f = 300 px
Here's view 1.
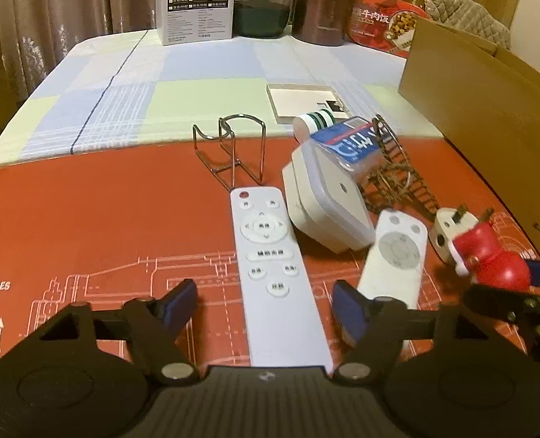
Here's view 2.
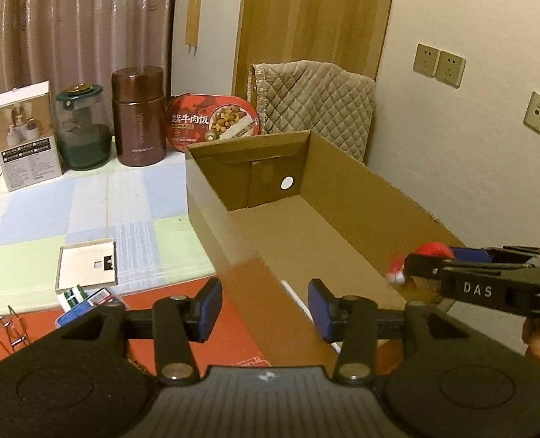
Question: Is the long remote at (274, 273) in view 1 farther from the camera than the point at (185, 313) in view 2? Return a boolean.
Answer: true

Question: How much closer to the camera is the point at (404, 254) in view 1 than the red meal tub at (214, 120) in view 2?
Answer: 16.5 in

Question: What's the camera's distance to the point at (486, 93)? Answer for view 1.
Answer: 9.7 in

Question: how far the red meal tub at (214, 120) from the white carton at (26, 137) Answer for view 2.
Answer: 15.5 in

